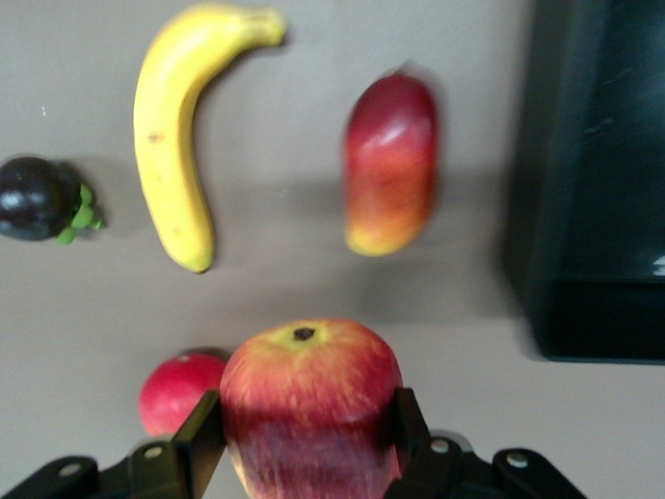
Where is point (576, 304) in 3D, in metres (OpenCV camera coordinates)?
(0.171, 0.036, 0.285)

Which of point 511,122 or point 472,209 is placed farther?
point 472,209

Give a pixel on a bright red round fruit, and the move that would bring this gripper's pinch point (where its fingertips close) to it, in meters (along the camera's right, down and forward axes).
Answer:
(178, 390), offset (-0.113, 0.045, 0.150)

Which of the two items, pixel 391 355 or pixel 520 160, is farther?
pixel 520 160

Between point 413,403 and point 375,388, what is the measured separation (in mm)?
15

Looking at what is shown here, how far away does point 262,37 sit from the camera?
0.256 meters

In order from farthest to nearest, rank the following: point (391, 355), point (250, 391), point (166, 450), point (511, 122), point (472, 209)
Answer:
point (472, 209) → point (511, 122) → point (391, 355) → point (250, 391) → point (166, 450)

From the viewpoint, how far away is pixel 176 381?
1.043 feet

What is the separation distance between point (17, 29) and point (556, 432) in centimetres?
54.2

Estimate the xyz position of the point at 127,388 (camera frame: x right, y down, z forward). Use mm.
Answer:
(-203, 131, 390)

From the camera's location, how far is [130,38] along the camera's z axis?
0.280m

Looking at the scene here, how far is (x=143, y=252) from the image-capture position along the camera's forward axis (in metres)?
0.337

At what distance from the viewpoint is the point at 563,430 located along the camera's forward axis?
1.197ft

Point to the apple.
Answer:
(309, 406)

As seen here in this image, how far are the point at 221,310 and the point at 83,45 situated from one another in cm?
22.3

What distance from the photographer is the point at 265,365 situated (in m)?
0.139

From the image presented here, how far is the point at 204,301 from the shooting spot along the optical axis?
34.8cm

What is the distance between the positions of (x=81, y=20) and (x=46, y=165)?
0.343 ft

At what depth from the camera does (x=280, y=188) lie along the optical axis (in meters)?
0.308
